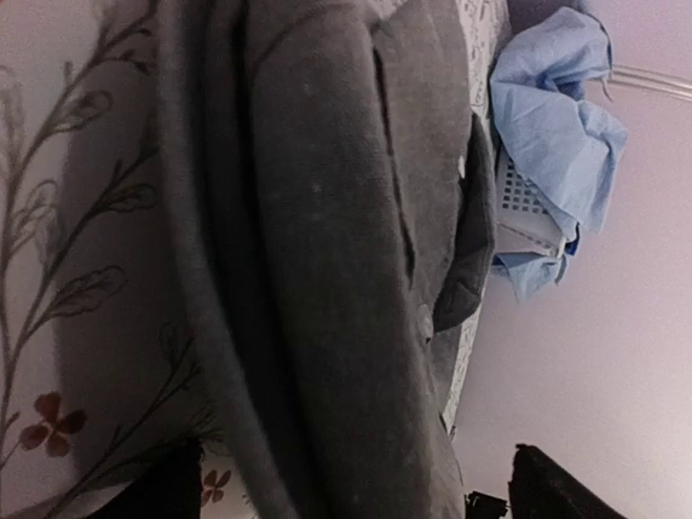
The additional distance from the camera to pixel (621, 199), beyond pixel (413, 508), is 562 mm.
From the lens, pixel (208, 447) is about 103 mm away.
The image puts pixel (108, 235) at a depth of 68 mm.
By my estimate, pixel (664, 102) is 587 mm from the camera.
